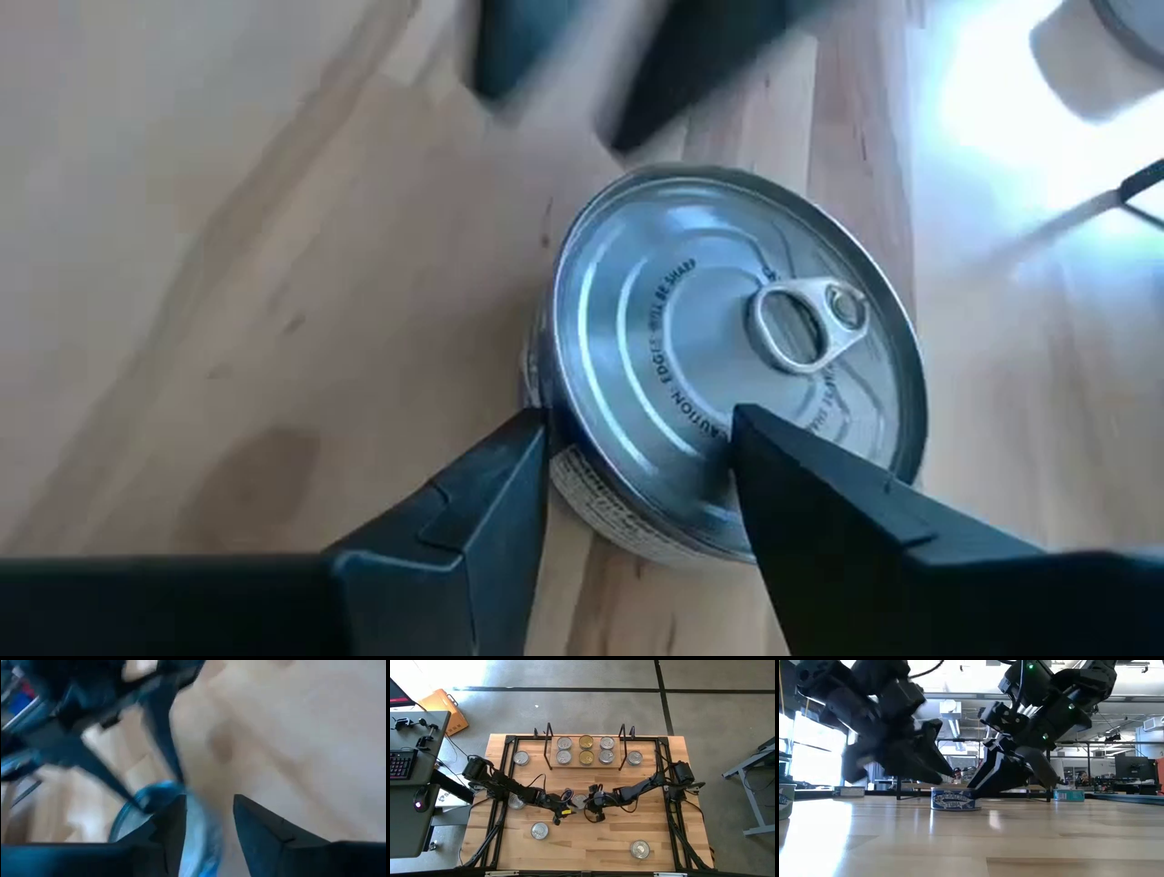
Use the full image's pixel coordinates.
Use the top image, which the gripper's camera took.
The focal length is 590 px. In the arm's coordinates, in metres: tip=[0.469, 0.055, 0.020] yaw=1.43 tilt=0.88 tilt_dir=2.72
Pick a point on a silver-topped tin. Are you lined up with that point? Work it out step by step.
Silver-topped tin: at (737, 372)
Spot straight below the gripper: (649, 429)
Error right in the picture: about 0.016 m
Error up in the picture: about 0.010 m
Picture right, in the arm's axes = (cos(yaw), sin(yaw)) = (cos(1.43), sin(1.43)) = (0.140, 0.990)
Picture up, in the arm's axes = (-sin(yaw), cos(yaw)) = (-0.990, 0.140)
Move = error right * picture right + error up * picture up = 0.016 * (0.140, 0.990) + 0.010 * (-0.990, 0.140) = (-0.008, 0.017) m
Goal = tip + move = (0.469, 0.055) + (-0.008, 0.017) = (0.461, 0.072) m
Distance to move = sqrt((-0.008)^2 + 0.017^2) = 0.019 m
Lined up (within 0.02 m)? 0.019 < 0.02, so yes
